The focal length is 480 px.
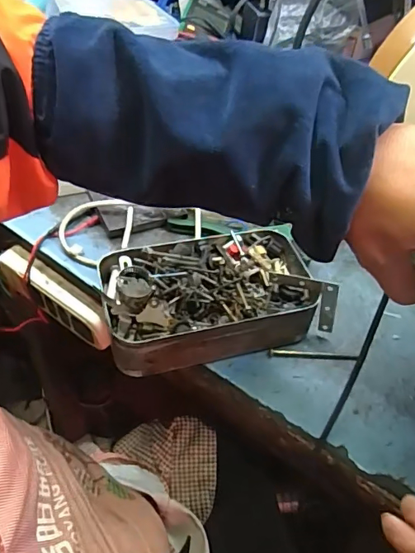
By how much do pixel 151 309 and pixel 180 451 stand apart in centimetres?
23.5

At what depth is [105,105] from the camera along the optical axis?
30.4cm

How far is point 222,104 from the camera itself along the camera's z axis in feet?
0.961

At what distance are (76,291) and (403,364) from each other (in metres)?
0.374

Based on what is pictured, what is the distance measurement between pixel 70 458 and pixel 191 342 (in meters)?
0.142

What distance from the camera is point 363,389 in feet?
1.499

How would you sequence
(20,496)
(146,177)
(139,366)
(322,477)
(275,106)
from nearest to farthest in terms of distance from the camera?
(20,496)
(275,106)
(146,177)
(139,366)
(322,477)

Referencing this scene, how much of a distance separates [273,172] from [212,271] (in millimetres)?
219

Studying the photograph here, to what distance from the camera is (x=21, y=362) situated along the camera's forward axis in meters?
1.123

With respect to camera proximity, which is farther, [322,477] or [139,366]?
[322,477]

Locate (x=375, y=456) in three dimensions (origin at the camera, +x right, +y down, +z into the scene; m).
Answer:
(0.148, 0.159, 0.410)

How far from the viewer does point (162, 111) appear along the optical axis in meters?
0.291

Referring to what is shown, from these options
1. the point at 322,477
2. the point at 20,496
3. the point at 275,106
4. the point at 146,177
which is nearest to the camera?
the point at 20,496

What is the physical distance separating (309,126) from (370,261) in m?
0.098

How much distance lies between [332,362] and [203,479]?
0.229m

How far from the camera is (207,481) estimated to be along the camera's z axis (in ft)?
1.877

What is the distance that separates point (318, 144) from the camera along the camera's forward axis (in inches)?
11.10

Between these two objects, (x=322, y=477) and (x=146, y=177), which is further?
(x=322, y=477)

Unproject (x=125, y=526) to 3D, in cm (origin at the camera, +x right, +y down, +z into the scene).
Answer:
(-6.2, 19.0, 35.1)

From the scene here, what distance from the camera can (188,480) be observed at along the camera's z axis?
57.4 cm

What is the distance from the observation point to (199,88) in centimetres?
29.6

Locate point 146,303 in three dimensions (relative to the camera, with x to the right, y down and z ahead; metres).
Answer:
(-0.058, 0.028, 0.454)
